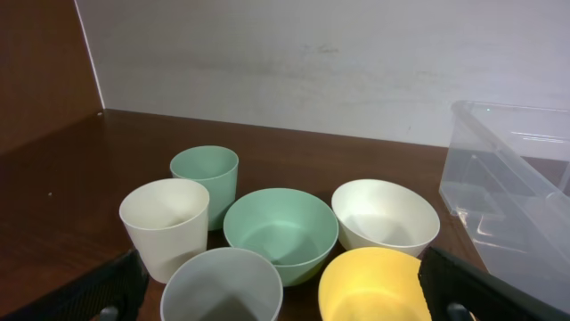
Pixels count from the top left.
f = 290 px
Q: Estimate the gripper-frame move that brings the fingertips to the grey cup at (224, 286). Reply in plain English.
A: To get to the grey cup at (224, 286): 48 millimetres left, 116 millimetres down and 90 millimetres forward.
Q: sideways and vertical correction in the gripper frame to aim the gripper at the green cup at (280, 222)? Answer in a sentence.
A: It's 7 millimetres left and 158 millimetres down in the gripper's frame.
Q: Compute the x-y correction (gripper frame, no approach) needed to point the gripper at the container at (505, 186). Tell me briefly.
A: Shift 216 millimetres right and 74 millimetres down.
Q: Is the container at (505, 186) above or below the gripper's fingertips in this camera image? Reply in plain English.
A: In the camera image, the container at (505, 186) is above the gripper's fingertips.
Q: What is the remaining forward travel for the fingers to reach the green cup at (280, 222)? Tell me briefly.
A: Something like 224 millimetres.
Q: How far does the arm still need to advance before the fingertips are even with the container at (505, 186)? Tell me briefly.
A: 172 millimetres in the pointing direction.
